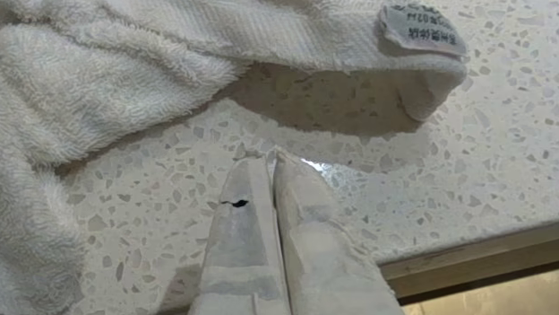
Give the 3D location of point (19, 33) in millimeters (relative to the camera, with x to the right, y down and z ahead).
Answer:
(-82, -39, 179)

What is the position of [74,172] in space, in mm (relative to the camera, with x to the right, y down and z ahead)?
(-66, 5, 182)

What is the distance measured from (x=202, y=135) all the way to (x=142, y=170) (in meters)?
0.023

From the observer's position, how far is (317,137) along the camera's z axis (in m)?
0.195

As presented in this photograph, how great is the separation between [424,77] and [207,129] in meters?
0.069

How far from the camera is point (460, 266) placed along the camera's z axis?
20.1cm

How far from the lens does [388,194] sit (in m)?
0.189

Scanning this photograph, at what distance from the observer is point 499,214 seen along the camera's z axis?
19.0 cm

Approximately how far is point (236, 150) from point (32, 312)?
0.263ft

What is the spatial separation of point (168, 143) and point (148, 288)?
0.048m

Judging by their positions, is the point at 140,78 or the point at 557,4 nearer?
the point at 140,78

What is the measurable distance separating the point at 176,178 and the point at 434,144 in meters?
0.085

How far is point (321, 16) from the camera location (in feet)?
0.561

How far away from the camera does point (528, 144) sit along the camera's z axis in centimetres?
20.2

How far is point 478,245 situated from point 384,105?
55 millimetres

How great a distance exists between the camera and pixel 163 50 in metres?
0.183

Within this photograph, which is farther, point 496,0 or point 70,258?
point 496,0

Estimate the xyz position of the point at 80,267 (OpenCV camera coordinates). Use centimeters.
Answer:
(-5.7, 3.2, 16.1)

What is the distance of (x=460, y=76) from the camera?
0.176 m

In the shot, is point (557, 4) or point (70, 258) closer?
point (70, 258)

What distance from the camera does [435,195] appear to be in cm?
19.1
